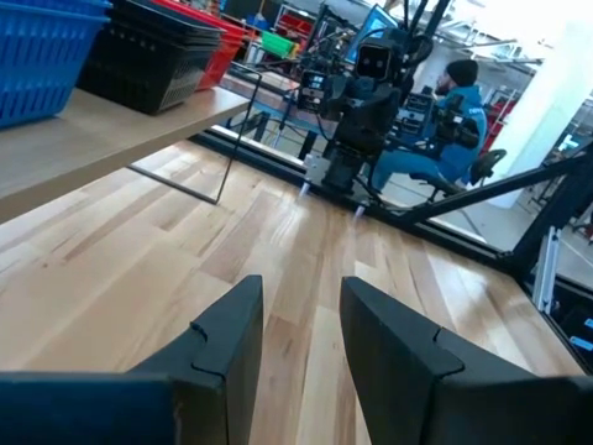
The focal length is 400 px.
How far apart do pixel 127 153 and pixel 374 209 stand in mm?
574

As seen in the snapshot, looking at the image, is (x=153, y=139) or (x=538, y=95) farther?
(x=538, y=95)

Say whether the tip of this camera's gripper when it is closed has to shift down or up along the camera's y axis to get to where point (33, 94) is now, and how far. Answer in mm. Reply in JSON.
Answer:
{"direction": "up", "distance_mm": 81}

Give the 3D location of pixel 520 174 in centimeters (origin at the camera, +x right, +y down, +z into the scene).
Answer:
(37.9, -8.1, 70.0)

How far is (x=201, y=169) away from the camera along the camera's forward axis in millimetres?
638

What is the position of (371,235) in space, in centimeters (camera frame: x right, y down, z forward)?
(12.2, 2.1, 66.8)

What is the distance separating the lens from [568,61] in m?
3.869

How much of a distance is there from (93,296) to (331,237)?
358mm

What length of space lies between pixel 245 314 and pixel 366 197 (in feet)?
2.274

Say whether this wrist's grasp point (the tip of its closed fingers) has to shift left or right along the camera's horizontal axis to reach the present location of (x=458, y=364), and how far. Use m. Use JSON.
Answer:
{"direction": "right", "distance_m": 0.022}

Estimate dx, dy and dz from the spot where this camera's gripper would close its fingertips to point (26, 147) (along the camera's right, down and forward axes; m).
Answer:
(-0.125, -0.054, 0.062)

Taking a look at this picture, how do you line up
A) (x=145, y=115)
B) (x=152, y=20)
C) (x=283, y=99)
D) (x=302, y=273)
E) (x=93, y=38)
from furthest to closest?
(x=283, y=99) → (x=302, y=273) → (x=145, y=115) → (x=152, y=20) → (x=93, y=38)

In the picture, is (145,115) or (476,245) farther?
(476,245)

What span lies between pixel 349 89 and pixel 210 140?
27.5cm

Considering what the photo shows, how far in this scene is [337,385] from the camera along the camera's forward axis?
1.103 ft

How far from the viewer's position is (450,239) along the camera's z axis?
751mm

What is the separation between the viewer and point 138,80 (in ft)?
0.874

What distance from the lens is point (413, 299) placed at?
524 mm

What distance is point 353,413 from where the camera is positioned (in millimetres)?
316

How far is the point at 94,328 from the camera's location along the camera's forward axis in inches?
11.23

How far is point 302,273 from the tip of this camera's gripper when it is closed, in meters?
0.364

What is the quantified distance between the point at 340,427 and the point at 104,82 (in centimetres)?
30.1

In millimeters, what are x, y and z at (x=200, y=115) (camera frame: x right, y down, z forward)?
(-81, -90, 334)

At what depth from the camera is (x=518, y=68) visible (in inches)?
158.24

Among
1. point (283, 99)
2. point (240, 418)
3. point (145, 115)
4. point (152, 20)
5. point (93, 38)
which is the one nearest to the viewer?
point (240, 418)

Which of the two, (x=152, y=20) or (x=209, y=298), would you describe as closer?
(x=152, y=20)

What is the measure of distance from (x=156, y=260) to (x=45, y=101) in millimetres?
216
